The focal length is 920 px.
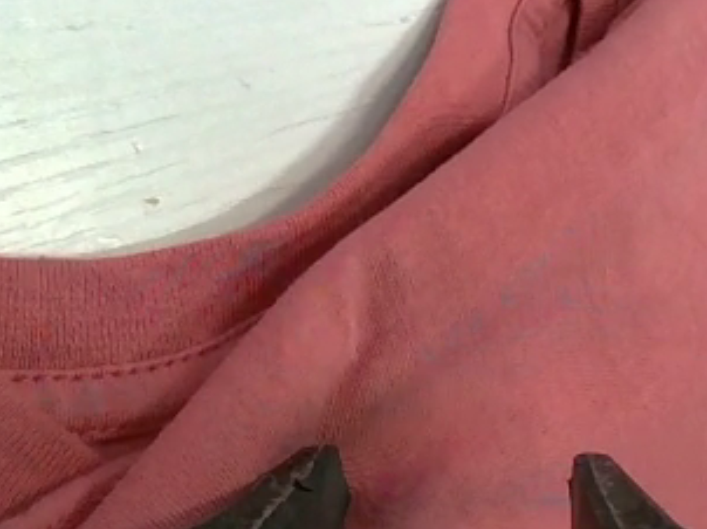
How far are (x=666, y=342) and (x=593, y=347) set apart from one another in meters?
0.028

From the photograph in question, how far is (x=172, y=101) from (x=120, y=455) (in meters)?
0.055

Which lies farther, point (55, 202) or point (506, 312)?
point (506, 312)

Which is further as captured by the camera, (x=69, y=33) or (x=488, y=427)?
(x=488, y=427)

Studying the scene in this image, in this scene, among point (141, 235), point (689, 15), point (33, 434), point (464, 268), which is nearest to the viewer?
point (33, 434)

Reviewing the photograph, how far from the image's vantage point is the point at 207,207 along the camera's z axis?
15.4 cm

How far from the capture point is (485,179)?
175 mm

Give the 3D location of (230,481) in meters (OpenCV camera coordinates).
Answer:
(-0.018, 0.032, 0.136)

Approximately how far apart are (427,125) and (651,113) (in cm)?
5.9

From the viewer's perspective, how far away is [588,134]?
7.56 inches

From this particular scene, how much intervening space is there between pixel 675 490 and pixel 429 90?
0.368ft

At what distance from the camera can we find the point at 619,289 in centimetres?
20.5

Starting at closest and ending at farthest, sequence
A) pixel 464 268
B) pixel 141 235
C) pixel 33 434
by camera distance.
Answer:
pixel 33 434 < pixel 141 235 < pixel 464 268

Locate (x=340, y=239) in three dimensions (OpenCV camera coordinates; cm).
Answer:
(-0.2, -0.4, 16.3)

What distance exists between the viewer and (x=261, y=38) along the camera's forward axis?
16.5 cm

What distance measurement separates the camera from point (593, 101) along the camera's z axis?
0.193 meters

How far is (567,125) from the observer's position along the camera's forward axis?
18.9cm

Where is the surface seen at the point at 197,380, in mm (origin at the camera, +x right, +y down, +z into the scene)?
(-23, 18, 143)

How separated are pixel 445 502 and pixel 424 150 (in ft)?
0.218

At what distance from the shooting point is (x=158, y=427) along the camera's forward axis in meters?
0.139

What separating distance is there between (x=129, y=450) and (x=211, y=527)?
0.032 meters

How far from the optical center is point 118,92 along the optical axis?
146mm

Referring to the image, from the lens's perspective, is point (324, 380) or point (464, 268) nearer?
point (324, 380)
